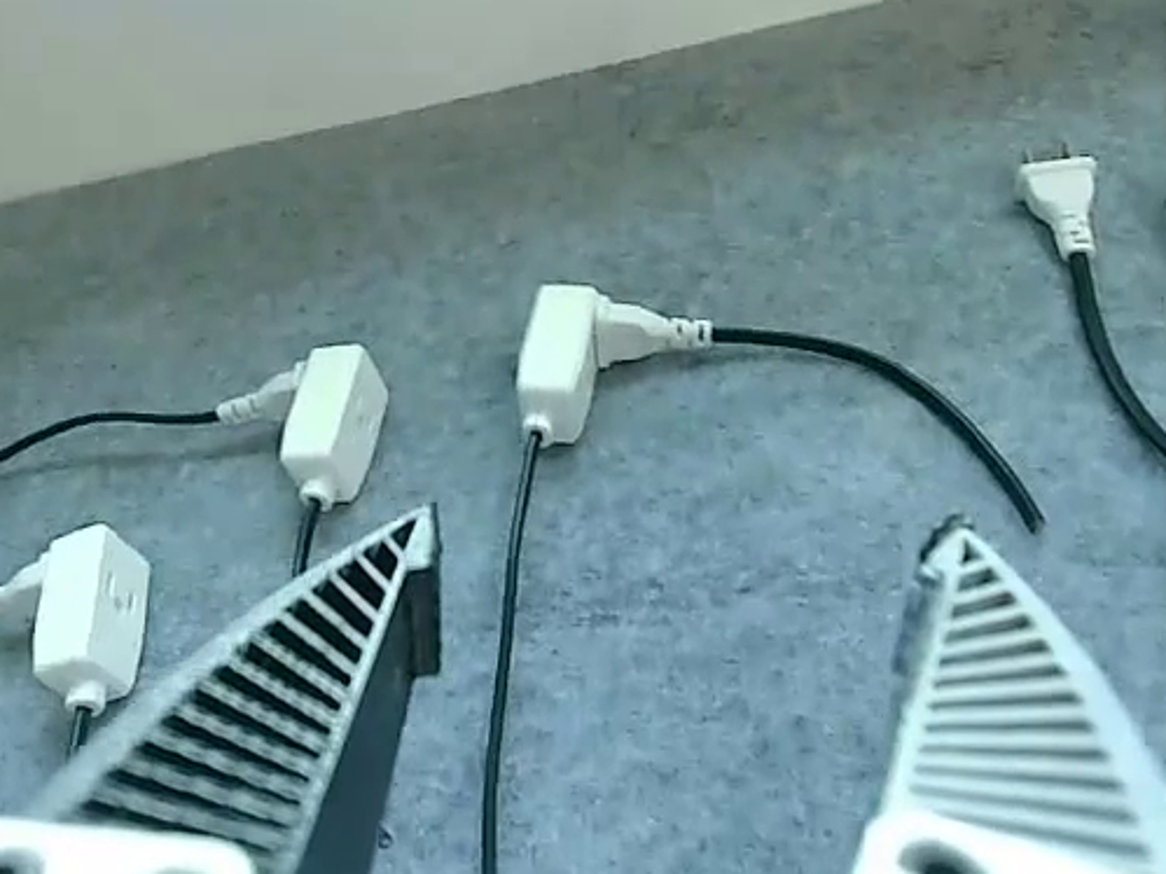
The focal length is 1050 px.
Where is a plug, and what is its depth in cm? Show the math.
Position in the image: (337, 412)
Edge pixels: (309, 498), (359, 347)
Size in pixels = √((359 - 309)² + (498 - 347)²) = 159 px
Actual size ≈ 5.5 cm
Depth = focal length · actual size / size in pixels = 1050 · 5.5 / 159 = 36.3 cm
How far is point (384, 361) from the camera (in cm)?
39.1
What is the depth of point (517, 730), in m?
0.28
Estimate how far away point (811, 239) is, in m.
0.37
